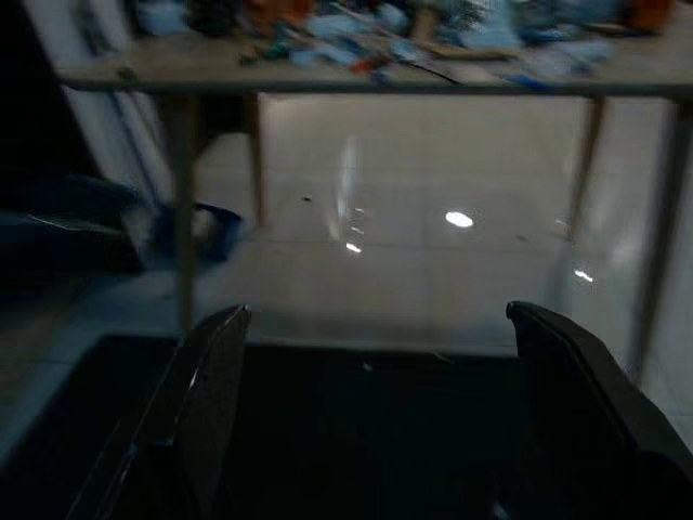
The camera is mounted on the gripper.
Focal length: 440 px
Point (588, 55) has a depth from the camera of 62 centimeters.
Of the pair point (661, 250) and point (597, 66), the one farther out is point (661, 250).
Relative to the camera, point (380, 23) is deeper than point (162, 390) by 76 centimeters.
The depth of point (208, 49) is 82 centimeters.
